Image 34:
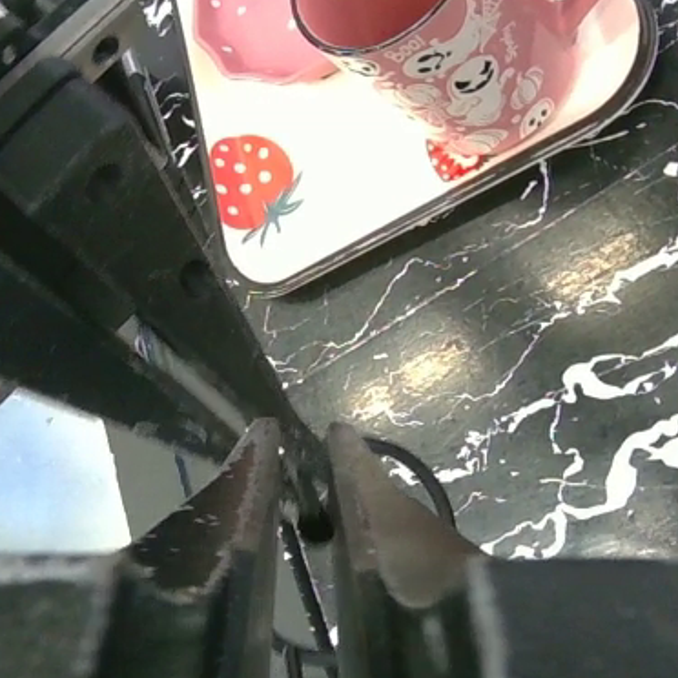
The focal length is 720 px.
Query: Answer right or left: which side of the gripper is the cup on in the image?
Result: right
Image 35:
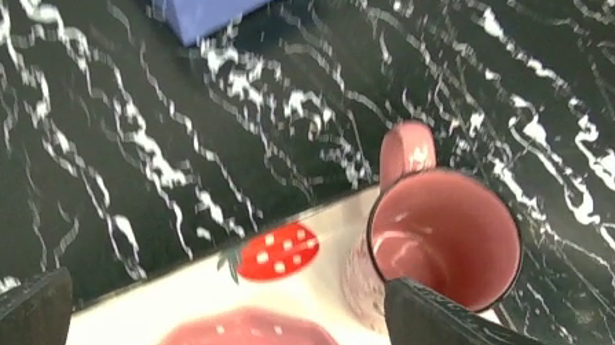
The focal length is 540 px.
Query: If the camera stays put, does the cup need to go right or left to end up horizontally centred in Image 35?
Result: left
